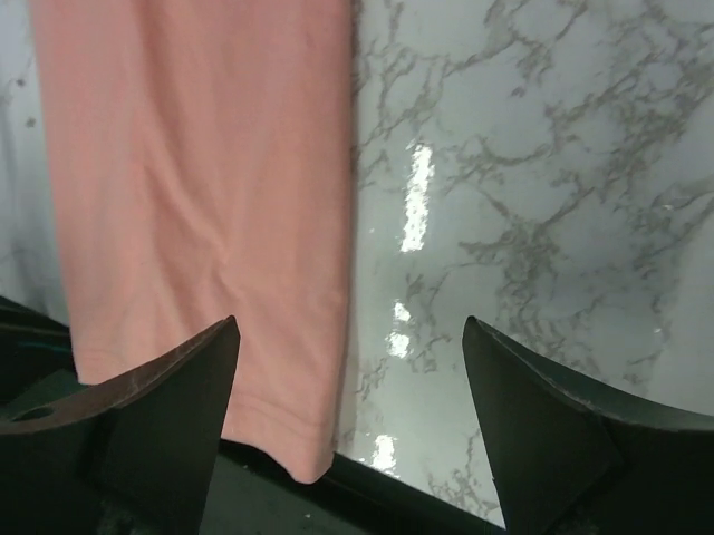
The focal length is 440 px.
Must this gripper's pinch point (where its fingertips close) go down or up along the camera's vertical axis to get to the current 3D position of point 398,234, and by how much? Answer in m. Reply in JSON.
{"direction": "up", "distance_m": 0.034}

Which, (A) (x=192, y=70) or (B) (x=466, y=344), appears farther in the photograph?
(A) (x=192, y=70)

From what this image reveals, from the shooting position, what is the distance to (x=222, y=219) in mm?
219

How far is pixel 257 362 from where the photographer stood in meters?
0.23

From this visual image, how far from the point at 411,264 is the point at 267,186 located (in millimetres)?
78

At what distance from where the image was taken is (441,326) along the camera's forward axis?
17.4 cm

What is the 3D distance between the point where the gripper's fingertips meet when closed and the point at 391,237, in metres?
0.05

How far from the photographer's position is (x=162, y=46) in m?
0.22

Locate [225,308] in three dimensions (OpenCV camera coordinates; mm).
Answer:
(-68, 21, 230)

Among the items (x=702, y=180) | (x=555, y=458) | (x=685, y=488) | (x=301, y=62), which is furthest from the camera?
(x=301, y=62)

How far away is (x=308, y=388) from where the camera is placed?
205 millimetres

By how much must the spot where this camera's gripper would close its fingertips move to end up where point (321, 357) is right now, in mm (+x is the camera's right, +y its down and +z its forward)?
(-13, 20, 53)

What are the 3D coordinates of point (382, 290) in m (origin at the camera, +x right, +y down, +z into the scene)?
(0.011, 0.009, 0.184)

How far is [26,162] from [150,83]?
5.57 inches

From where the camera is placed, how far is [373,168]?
0.575 ft

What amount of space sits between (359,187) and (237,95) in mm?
76

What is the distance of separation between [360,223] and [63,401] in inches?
4.88

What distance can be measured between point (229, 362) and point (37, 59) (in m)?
0.26

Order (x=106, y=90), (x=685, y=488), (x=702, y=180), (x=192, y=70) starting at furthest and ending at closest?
(x=106, y=90) > (x=192, y=70) > (x=702, y=180) > (x=685, y=488)

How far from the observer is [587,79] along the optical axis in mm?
135

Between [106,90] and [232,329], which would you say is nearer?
[232,329]

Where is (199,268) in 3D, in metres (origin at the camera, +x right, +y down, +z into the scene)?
(-0.084, 0.000, 0.234)

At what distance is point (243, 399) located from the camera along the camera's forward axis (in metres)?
0.23

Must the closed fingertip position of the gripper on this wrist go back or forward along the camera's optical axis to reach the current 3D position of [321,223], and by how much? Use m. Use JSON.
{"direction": "forward", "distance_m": 0.042}

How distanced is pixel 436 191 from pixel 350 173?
0.124 ft

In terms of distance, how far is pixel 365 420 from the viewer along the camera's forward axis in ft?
0.66
